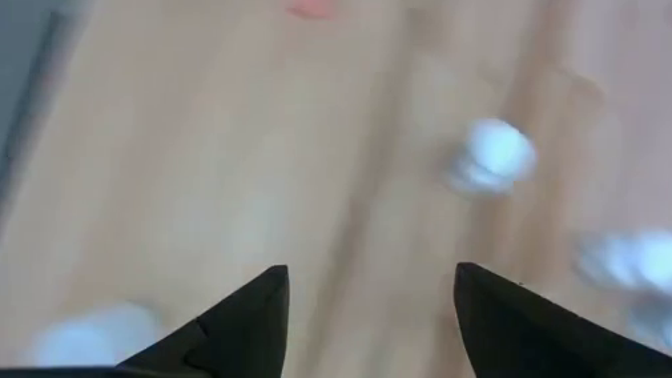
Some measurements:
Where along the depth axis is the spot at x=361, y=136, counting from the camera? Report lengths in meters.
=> Maybe 0.392 m.
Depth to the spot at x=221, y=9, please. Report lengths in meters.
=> It's 0.294 m away.
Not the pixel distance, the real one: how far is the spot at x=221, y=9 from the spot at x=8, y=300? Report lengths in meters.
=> ~0.222 m
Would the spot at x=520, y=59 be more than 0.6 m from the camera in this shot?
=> No.
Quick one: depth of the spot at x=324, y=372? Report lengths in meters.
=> I'd estimate 0.378 m.
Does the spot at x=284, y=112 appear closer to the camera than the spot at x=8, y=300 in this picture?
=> No.
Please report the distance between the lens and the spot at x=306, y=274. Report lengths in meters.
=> The spot at x=306, y=274 sits about 0.300 m away.
